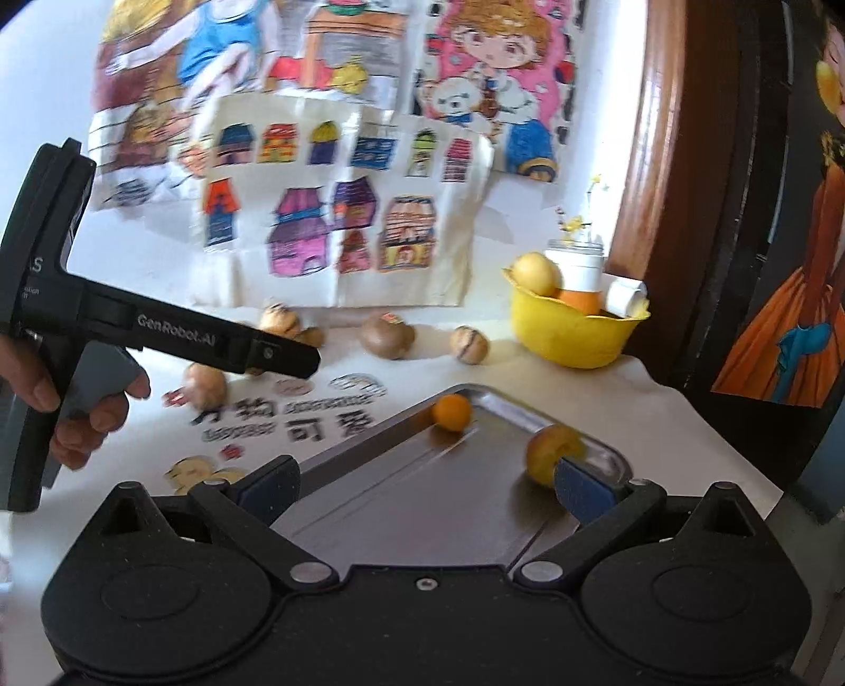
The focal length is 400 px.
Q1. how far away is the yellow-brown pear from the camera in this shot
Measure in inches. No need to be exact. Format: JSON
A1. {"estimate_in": 11}

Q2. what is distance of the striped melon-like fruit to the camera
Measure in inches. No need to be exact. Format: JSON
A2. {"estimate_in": 18}

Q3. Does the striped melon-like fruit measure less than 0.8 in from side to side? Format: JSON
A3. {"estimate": false}

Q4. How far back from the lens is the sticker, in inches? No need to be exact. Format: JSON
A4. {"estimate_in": 18}

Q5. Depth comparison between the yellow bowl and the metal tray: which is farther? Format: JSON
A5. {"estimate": "yellow bowl"}

